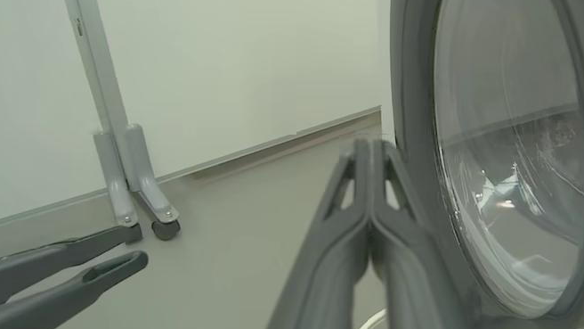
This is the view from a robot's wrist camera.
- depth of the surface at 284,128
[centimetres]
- 141.7 centimetres
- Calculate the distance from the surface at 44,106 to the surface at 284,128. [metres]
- 0.641 metres
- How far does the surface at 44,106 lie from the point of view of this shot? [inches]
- 46.4 inches
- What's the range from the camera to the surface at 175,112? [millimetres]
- 1299 millimetres
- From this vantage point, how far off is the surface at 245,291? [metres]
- 0.878 metres
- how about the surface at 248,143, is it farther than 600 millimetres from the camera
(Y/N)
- Y
